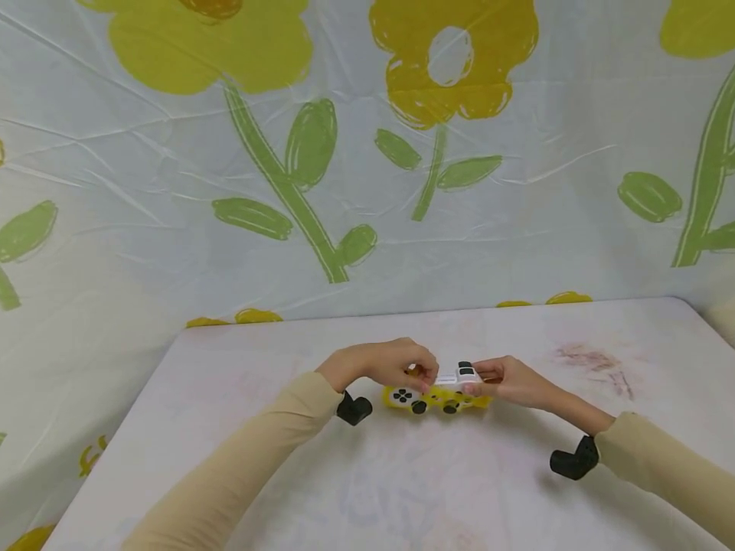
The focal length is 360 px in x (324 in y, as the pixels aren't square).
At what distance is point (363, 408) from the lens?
43.8 cm

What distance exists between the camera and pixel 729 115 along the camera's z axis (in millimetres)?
416

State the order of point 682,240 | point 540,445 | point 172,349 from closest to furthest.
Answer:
1. point 540,445
2. point 682,240
3. point 172,349

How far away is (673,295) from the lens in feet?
2.08

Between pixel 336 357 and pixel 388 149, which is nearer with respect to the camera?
pixel 336 357

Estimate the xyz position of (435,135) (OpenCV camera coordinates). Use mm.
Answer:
(91, -204, 468)

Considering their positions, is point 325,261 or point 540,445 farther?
point 325,261

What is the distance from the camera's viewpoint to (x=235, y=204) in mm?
571

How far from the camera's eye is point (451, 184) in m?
0.52

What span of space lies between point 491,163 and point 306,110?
263mm

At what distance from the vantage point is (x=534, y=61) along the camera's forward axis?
1.330 feet

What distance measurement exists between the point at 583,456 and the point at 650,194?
42.6cm

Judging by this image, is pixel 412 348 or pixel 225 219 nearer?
pixel 412 348

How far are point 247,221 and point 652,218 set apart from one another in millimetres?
650

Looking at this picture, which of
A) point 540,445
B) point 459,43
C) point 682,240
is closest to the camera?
point 459,43

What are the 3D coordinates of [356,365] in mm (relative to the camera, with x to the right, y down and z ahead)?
(-12, 116, 425)

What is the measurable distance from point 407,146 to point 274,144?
18.4cm

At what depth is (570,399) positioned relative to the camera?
1.332ft

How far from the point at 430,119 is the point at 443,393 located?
40.2 centimetres

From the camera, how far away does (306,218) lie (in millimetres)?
589

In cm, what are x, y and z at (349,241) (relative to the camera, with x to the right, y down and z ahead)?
(-2.9, -6.3, 60.6)

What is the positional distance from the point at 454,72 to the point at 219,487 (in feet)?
1.73

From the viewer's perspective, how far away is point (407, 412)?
548 mm
